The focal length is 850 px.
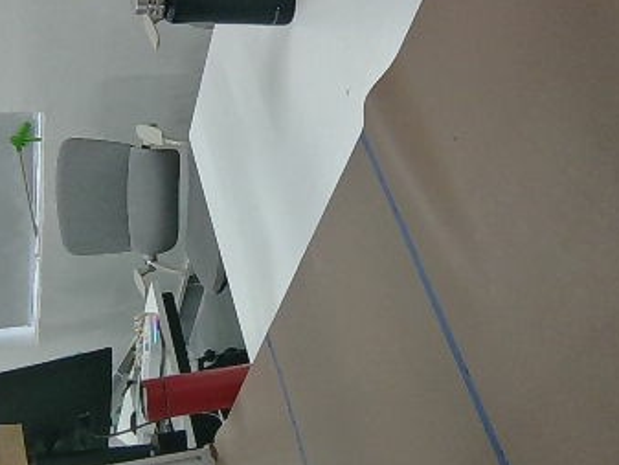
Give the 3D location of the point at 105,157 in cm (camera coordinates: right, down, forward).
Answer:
(-72.1, -26.7, 299.8)

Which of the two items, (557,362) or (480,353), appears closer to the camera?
(557,362)

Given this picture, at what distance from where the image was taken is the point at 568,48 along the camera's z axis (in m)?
0.544

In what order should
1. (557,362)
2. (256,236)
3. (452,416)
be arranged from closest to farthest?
(557,362), (452,416), (256,236)

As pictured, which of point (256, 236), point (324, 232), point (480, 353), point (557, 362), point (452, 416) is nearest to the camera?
point (557, 362)

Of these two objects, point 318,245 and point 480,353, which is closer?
point 480,353

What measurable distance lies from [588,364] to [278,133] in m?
0.838

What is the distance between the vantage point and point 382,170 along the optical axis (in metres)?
0.790

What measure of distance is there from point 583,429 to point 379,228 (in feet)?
0.987

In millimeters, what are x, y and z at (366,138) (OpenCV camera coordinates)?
(55, -90, 813)

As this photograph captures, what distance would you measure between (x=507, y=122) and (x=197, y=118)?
3.956 feet

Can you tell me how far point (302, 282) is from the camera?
3.305 feet

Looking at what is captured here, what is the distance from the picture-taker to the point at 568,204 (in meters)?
0.558

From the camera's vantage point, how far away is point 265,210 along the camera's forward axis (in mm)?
1406

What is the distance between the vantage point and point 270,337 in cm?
112.9

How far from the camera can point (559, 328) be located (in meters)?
0.578

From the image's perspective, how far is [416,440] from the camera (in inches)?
30.73

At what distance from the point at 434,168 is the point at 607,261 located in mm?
208

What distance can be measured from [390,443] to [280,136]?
24.20 inches

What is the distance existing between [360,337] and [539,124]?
14.12 inches

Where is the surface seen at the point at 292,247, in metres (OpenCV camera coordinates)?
(-0.025, 0.022, 1.302)

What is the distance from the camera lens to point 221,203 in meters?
1.637
